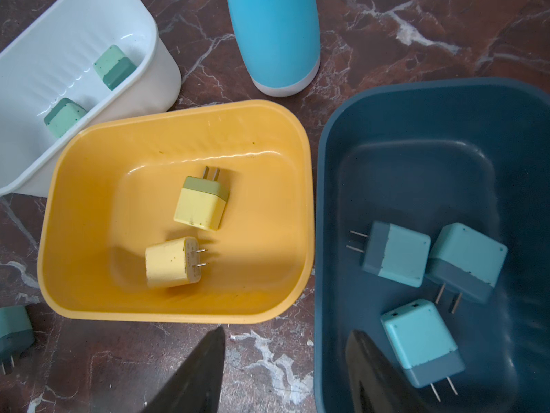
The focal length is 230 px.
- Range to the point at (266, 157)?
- Approx. 25.0 centimetres
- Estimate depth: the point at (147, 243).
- Approx. 26.3 centimetres
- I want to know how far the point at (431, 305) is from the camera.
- Approx. 17.1 centimetres
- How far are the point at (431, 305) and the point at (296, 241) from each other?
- Approx. 11.9 centimetres
